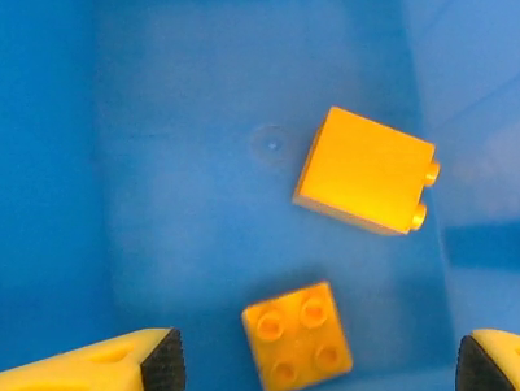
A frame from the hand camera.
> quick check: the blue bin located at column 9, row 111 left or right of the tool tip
left
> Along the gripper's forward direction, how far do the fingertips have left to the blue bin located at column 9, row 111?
40 millimeters
